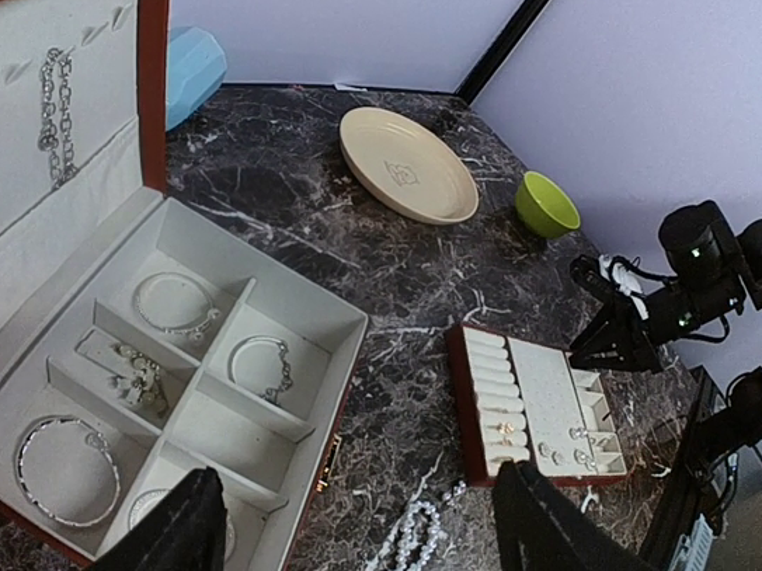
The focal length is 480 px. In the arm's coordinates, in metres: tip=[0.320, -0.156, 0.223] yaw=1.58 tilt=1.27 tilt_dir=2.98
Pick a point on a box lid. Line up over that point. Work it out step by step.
Box lid: pixel (96, 3)
Where the gripper would land: (188, 567)
Offset right in the picture ≈ -0.137 m
Offset up in the picture ≈ 0.195 m
Picture right, in the arm's axes = (cos(yaw), sin(yaw)) = (cos(1.58), sin(1.58)) = (-0.009, 1.000)
Picture up, in the arm's axes = (-sin(yaw), cos(yaw)) = (-1.000, -0.009)
Move = offset right × picture right + offset up × picture up = -0.137 × (-0.009, 1.000) + 0.195 × (-1.000, -0.009) = (-0.194, -0.139) m
New position = tip + move = (0.320, -0.156) + (-0.194, -0.139) = (0.126, -0.295) m
Length of the move = √((-0.194)² + (-0.139)²) = 0.239 m
Lined up to begin with (within 0.02 m)? 0.239 ≥ 0.02, so no
